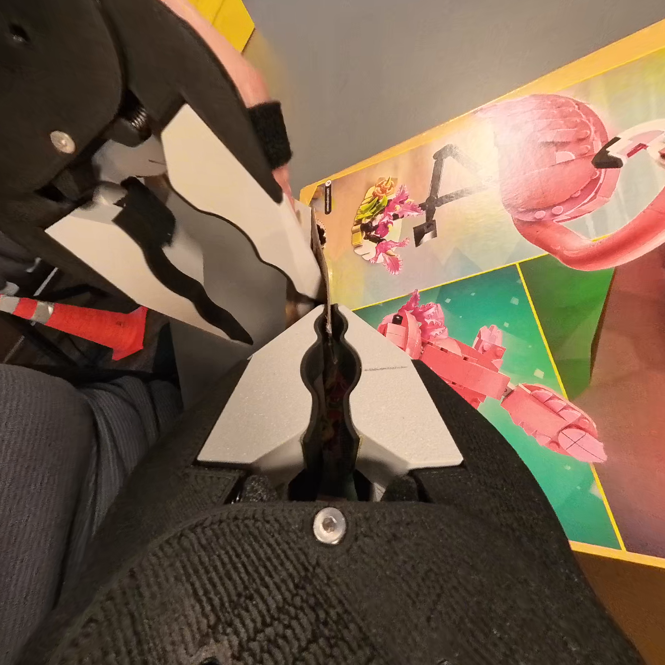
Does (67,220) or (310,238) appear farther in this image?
(310,238)

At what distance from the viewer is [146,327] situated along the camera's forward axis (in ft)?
5.771

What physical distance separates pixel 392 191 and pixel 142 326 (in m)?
2.014

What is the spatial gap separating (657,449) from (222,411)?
0.130 metres

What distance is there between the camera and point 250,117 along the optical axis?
0.095 meters

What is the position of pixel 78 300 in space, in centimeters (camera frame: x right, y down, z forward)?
(-208.9, -26.4, 229.5)

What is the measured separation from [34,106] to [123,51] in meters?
0.030

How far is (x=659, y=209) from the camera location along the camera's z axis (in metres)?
0.095

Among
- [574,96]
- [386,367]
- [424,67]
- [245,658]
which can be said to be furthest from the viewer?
[424,67]

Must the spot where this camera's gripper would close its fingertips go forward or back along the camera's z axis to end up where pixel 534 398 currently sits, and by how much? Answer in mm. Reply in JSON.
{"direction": "back", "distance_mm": 48}

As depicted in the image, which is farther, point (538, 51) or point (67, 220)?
point (538, 51)

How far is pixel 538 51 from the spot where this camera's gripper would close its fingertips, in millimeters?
237

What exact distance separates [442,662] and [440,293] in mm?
119

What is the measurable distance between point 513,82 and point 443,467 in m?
0.270

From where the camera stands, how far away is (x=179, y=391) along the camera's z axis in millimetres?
400

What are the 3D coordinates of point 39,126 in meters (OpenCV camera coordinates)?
(-0.086, -0.061, 0.082)

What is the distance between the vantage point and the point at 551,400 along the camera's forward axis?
10.2 cm

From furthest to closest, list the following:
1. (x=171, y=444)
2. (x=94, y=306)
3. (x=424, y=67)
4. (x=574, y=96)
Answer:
(x=94, y=306)
(x=424, y=67)
(x=574, y=96)
(x=171, y=444)

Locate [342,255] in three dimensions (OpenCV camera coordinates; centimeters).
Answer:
(0.6, -4.6, 16.7)

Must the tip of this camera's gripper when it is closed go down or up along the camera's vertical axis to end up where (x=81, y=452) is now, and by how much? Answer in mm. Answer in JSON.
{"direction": "down", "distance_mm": 122}

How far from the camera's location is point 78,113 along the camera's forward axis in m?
0.081

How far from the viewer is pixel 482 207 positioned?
13.0 cm

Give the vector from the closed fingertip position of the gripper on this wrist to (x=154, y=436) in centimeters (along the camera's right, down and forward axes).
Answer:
(-20.0, 13.1, 16.1)

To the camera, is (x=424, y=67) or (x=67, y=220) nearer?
(x=67, y=220)

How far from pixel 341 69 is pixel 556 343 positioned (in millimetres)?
358

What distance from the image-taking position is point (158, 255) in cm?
13.2

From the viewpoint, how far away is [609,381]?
0.094 meters
